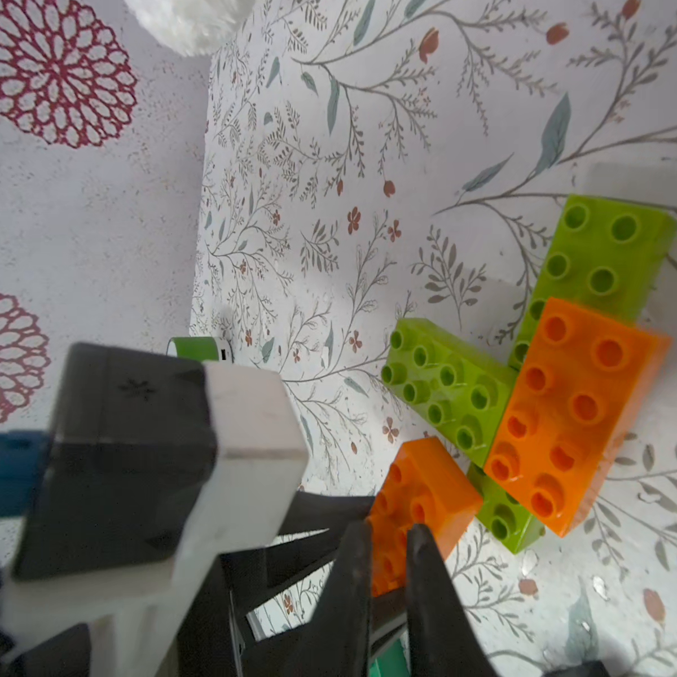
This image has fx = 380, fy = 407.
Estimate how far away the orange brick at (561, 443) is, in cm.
11.1
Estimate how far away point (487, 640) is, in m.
0.183
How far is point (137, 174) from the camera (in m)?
0.560
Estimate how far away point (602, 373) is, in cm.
10.8
